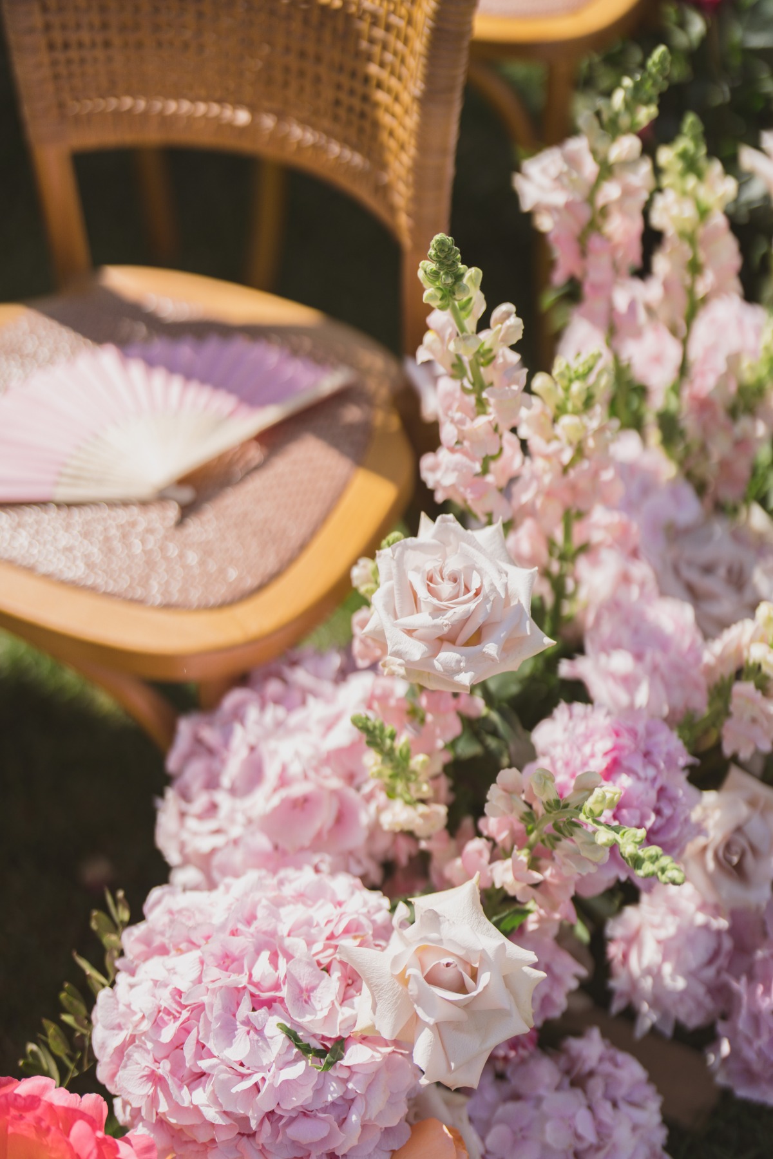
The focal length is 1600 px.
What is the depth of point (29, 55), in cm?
113.5
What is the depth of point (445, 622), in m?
0.715
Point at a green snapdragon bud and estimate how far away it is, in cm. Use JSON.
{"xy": [638, 95], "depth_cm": 89.8}
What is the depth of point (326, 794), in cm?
91.4
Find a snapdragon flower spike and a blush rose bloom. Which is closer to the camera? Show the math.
Snapdragon flower spike: pixel (402, 780), depth ~ 84.3 cm
Blush rose bloom: pixel (446, 985), depth ~ 73.4 cm
Depths: 73.4 < 84.3
Closer: blush rose bloom
